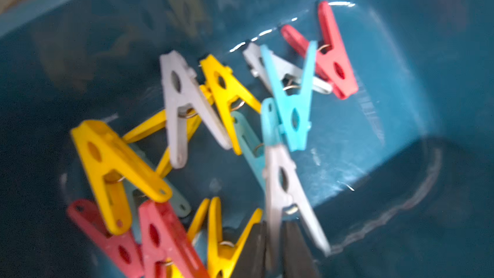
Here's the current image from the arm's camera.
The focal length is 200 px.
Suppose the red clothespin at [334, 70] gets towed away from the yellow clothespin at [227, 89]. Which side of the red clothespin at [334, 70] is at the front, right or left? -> right
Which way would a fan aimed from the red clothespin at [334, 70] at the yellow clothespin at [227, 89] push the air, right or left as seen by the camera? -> left
